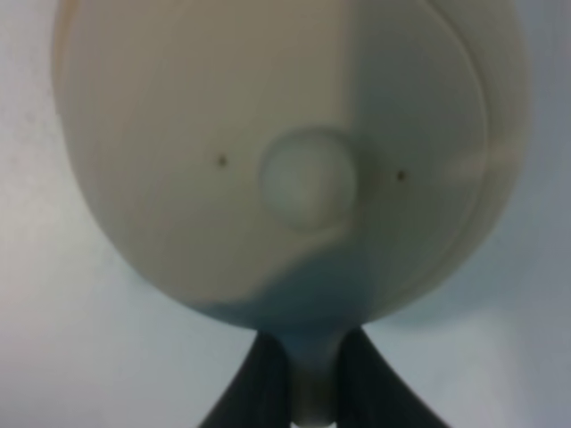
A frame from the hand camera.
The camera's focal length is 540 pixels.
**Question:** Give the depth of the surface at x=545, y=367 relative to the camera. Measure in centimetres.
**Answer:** Estimated at 18.5 cm.

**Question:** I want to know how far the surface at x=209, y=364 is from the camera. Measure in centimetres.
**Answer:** Roughly 17.2 cm from the viewpoint.

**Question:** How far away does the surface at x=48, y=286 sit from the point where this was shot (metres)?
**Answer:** It's about 0.162 m away.

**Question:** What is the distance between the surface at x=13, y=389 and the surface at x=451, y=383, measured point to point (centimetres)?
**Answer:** It comes to 14.0 cm.

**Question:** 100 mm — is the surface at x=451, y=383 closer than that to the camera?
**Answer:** No

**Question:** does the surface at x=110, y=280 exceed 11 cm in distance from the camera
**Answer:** Yes

